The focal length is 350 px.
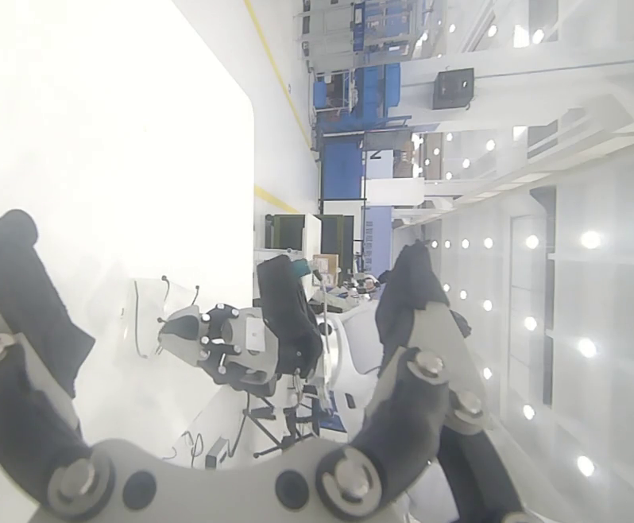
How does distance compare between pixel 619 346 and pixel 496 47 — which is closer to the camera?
pixel 619 346

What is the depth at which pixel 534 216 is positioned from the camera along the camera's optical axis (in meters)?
5.871

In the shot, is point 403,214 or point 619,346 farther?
point 403,214

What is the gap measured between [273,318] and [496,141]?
689.3 centimetres

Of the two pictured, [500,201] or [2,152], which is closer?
[2,152]

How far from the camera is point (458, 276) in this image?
688.2 centimetres

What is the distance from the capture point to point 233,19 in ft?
7.931

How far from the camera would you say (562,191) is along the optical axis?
5.546 m

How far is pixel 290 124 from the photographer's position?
14.501 ft

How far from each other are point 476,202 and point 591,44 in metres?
2.502

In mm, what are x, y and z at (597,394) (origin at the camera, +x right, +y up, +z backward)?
(2841, -1384, -4829)

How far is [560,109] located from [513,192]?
4.477 ft

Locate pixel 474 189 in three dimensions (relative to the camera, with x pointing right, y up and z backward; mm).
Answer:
(2330, 1175, -6363)

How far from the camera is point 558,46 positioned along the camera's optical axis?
473.0 cm

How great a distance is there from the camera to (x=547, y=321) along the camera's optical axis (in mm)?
5528

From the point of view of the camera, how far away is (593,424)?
484.3 centimetres

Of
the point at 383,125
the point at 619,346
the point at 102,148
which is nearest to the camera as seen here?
the point at 102,148

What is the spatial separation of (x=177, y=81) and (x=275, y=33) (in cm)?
380.6

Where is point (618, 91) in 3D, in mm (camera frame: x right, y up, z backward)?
(3059, 1844, -4622)

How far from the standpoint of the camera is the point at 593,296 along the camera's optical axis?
16.348 ft

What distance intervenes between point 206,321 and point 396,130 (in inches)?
234.59

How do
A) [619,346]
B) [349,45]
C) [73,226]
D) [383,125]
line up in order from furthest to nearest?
[383,125], [349,45], [619,346], [73,226]

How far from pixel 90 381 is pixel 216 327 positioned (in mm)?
133
